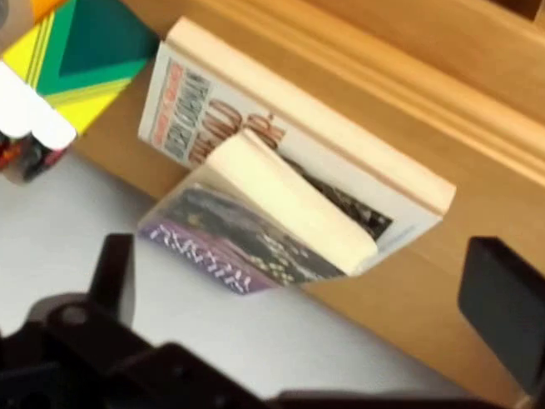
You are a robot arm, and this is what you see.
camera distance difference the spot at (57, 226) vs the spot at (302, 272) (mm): 123
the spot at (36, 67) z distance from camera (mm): 305
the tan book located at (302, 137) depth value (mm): 335
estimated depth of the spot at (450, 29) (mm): 340
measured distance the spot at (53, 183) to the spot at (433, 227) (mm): 328
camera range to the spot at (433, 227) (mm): 381
